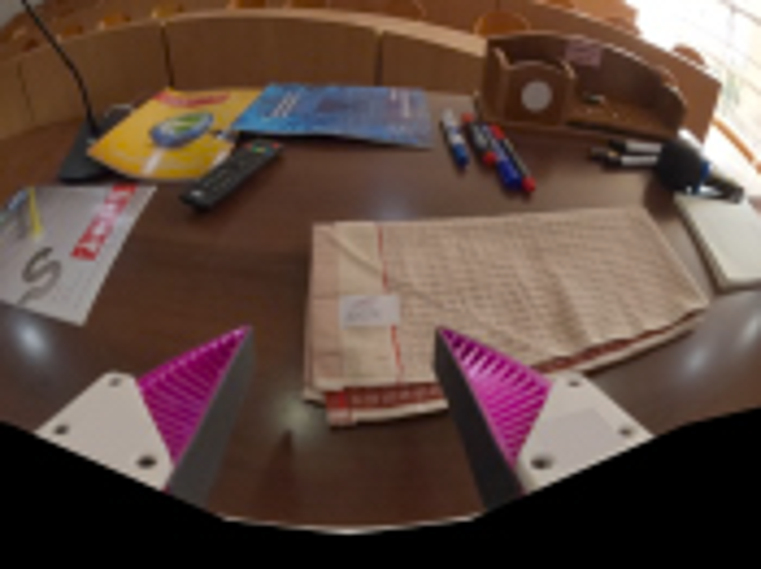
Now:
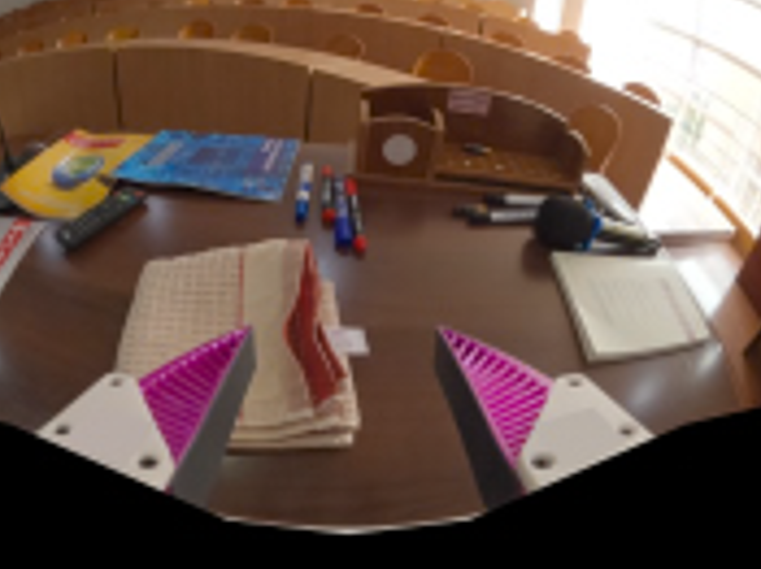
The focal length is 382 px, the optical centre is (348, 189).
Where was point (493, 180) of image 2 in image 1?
[612, 127]
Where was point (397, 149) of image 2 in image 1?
[535, 96]
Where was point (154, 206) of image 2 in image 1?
[294, 158]
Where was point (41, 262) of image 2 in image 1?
[162, 231]
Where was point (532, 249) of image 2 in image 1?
[658, 191]
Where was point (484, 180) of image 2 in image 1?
[606, 127]
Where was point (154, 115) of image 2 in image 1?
[210, 87]
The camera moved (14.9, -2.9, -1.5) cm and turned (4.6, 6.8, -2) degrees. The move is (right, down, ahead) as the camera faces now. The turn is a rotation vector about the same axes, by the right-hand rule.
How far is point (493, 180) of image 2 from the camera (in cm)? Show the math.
In image 1: (612, 127)
Lens distortion: too large to triangulate
Depth by eye: about 59.2 cm
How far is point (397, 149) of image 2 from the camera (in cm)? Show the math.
In image 1: (535, 96)
Lens distortion: too large to triangulate
Depth by eye: about 57.0 cm
